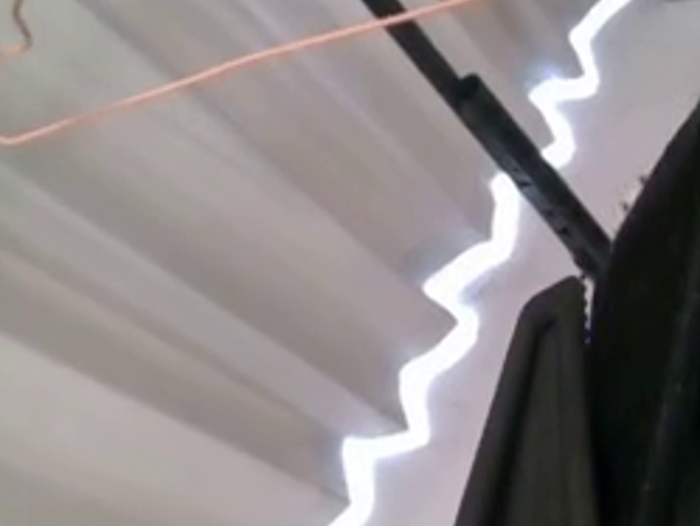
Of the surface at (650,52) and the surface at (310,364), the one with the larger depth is the surface at (650,52).
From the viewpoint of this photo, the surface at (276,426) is 1.4 m away.
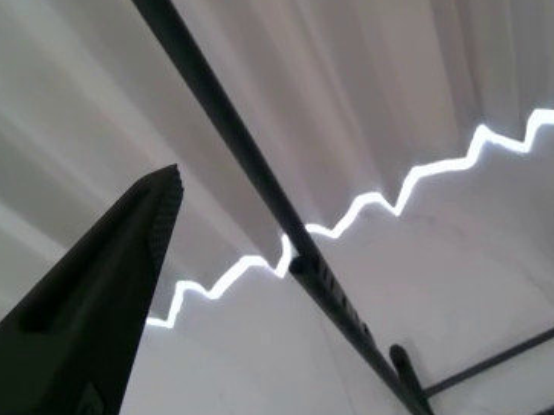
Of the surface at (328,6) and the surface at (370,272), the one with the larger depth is the surface at (370,272).
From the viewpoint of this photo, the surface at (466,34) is 1.1 m away.
